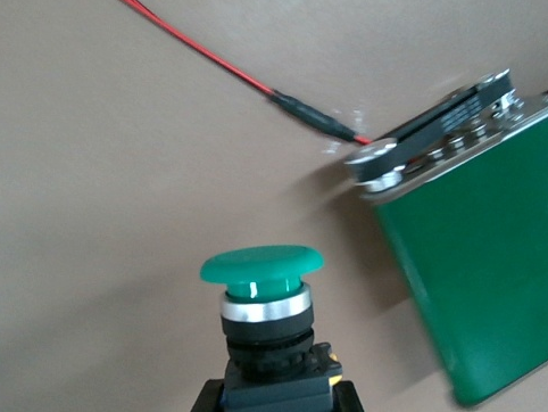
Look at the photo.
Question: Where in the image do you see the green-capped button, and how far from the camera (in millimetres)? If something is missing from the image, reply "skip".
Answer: x=263, y=312, 128 millimetres

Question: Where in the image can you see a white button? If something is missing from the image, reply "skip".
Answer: skip

